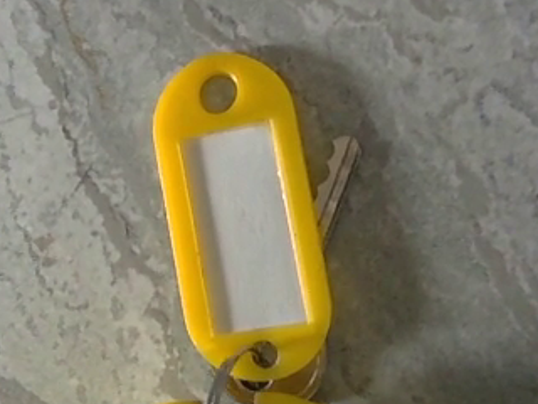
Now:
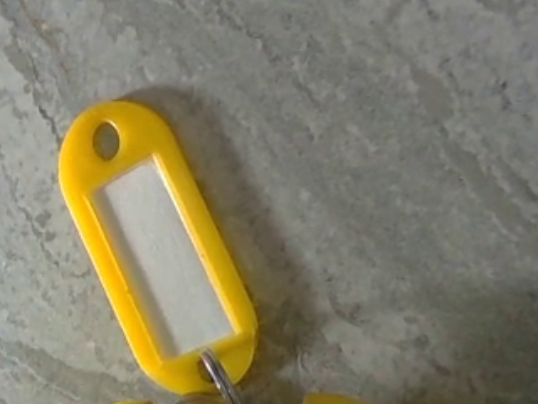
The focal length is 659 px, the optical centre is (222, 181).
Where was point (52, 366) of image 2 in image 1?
[23, 399]
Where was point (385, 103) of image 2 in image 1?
[427, 191]
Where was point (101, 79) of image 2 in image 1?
[139, 112]
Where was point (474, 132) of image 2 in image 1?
[506, 233]
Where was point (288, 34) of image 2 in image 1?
[344, 108]
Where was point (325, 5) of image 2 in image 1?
[385, 89]
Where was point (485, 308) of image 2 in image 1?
[489, 397]
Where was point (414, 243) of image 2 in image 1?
[433, 326]
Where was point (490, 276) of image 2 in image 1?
[498, 368]
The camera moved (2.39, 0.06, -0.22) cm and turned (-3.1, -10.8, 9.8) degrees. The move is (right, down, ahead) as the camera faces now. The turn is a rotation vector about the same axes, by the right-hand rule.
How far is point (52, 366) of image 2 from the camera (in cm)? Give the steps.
Same point in image 1: (23, 399)
Lens distortion: small
Without the rotation = (23, 399) rotated by (3.1, 10.8, -9.8) degrees = (189, 373)
Disparity in x = 189 − 52 = 137 px
Pixels from centre = 189 − 222 = -33 px
Depth = (focal length × move right − pixels from centre × move ahead) / disparity = (659 × 2.39 − (-33) × (-0.22)) / 137 = (1575.01 − 7.26) / 137 = 1567.75 / 137 = 11.4 cm
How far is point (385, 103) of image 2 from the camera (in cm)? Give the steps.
Same point in image 1: (427, 191)
Lens distortion: small
Without the rotation = (427, 191) rotated by (3.1, 10.8, -9.8) degrees = (569, 106)
Disparity in x = 569 − 385 = 184 px
Pixels from centre = 569 − 222 = 347 px
Depth = (focal length × move right − pixels from centre × move ahead) / disparity = (659 × 2.39 − 347 × (-0.22)) / 184 = (1575.01 − (-76.34)) / 184 = 1651.35 / 184 = 9.0 cm
